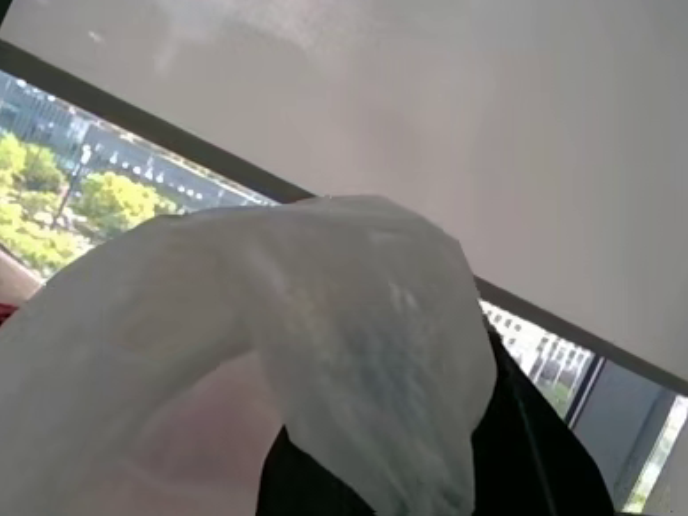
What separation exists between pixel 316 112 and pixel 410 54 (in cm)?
16.1

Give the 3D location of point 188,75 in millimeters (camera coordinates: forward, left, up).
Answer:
(863, 192, 227)

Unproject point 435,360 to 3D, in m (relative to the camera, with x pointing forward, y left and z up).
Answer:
(0.067, -0.009, -0.010)

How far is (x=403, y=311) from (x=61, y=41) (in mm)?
833

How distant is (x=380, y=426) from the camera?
6.3 centimetres

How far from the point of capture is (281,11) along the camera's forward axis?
889mm

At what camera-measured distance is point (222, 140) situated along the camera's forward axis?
900 mm

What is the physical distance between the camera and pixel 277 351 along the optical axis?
66 mm

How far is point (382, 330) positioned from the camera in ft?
0.220

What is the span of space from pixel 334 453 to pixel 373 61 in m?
0.941

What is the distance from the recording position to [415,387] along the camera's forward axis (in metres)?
0.066

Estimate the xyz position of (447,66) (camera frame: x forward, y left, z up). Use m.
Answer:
(1.007, -0.149, 0.276)

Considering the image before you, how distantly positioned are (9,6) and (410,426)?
0.834 metres

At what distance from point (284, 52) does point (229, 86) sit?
85 mm

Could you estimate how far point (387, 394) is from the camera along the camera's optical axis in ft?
0.212

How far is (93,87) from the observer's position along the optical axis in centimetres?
81.9

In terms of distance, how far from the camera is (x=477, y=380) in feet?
0.225
